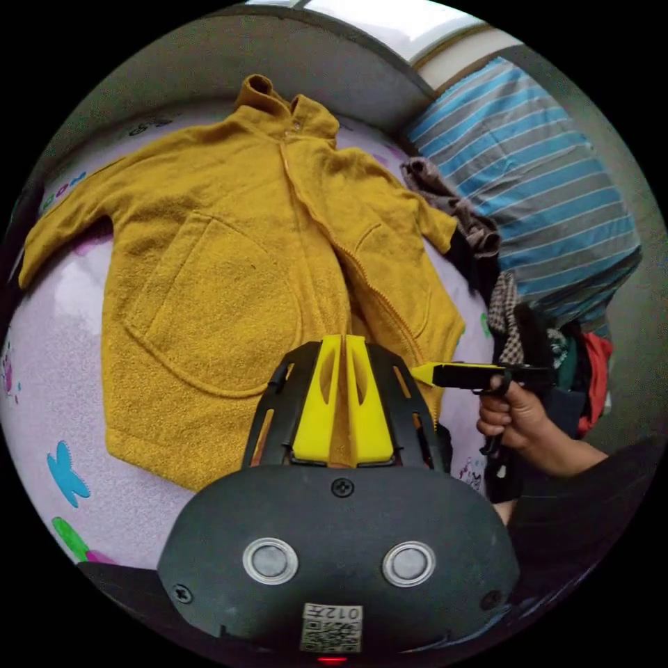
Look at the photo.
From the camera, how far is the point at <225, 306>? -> From the lens, the point at <225, 306> is about 8.3 inches away.
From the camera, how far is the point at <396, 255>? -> From the lens, the point at <396, 255> is about 15.2 inches away.
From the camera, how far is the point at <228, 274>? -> From the lens, the point at <228, 274> is about 8.6 inches away.
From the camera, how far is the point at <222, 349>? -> From the lens, the point at <222, 349> is about 7.9 inches away.
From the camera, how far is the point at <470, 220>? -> From the lens, the point at <470, 220> is about 23.2 inches away.
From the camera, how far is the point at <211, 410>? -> From the lens, the point at <211, 410> is about 7.1 inches away.
